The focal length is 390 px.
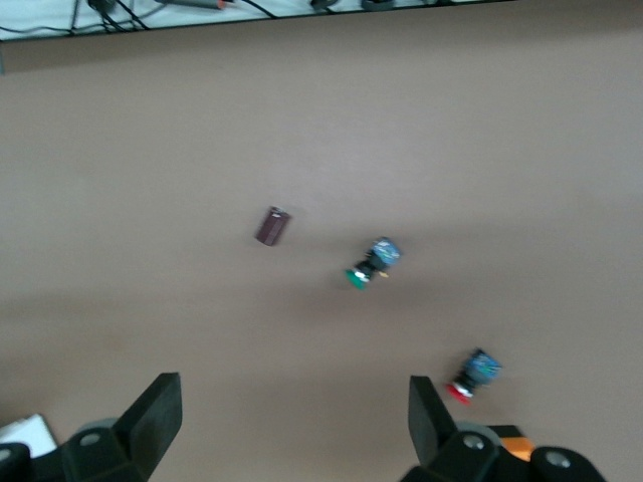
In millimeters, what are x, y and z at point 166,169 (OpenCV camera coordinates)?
(-232, -108, 569)

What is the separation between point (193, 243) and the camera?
0.580 meters

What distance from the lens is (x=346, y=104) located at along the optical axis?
1.784 feet

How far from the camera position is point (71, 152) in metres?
0.574

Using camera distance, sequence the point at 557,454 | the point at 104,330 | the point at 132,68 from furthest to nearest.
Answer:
the point at 104,330, the point at 132,68, the point at 557,454

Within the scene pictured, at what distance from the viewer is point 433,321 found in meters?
0.574

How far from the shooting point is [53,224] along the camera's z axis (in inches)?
23.19

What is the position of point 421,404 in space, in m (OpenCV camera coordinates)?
(0.032, 0.053, 0.127)

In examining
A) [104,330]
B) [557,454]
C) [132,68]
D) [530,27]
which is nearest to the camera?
[557,454]

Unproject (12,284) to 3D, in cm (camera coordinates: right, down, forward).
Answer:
(-48.9, 6.6, 60.5)

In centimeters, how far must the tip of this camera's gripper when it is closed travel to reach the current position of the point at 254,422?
50.8

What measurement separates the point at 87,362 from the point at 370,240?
485 millimetres

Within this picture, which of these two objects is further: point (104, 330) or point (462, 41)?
point (104, 330)

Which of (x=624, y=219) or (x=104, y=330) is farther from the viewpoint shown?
(x=104, y=330)

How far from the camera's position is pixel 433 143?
54.3 centimetres

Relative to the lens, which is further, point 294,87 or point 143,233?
point 143,233

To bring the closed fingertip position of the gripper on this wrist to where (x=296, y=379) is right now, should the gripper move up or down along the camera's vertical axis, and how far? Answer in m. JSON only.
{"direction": "down", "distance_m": 0.150}

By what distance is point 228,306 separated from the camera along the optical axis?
1.931 ft

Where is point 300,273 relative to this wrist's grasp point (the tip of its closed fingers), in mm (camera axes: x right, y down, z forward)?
(-23, -14, 412)

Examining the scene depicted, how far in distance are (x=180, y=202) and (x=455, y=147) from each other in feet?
1.327

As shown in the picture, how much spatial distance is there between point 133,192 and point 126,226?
53 millimetres

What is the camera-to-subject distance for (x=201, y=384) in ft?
1.989

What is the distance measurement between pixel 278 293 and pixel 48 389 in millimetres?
412

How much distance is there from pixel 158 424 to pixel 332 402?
509mm

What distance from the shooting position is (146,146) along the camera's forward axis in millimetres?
566

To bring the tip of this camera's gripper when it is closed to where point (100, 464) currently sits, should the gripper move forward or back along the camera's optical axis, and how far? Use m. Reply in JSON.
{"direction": "back", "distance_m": 0.068}

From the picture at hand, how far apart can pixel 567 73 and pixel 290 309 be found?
0.507m
